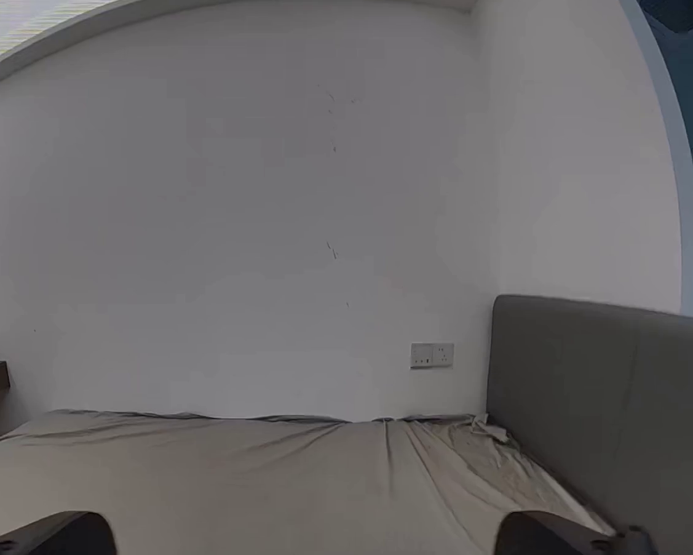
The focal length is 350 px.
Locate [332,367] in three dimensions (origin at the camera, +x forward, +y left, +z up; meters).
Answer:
(1.307, 0.052, -0.343)

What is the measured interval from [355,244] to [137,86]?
1.176m

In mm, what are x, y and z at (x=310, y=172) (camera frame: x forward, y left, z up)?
(1306, 126, 402)

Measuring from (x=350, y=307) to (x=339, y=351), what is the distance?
6.67 inches

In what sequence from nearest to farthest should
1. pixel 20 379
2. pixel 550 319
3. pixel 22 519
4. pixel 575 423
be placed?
pixel 22 519
pixel 575 423
pixel 550 319
pixel 20 379

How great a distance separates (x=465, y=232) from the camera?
4.487 feet

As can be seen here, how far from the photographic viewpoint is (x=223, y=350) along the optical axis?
1.261 meters

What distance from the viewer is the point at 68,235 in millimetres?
1189

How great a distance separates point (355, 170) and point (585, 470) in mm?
1233

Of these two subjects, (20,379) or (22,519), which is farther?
(20,379)

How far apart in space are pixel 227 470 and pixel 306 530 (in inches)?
13.82

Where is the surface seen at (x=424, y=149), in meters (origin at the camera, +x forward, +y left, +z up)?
(1.354, -0.316, 0.521)

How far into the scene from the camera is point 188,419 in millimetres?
1219

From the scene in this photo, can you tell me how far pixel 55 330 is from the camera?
3.854 feet

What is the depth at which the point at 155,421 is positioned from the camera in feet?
3.802

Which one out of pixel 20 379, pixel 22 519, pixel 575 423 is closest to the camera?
pixel 22 519

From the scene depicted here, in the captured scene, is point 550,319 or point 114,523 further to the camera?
point 550,319

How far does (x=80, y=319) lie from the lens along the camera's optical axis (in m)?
1.192

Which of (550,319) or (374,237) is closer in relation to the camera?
(550,319)

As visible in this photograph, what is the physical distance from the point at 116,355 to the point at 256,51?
1.404 metres

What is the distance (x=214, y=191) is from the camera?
49.83 inches

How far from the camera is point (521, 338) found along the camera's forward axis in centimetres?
111.9

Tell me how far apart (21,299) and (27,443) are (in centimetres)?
71.7
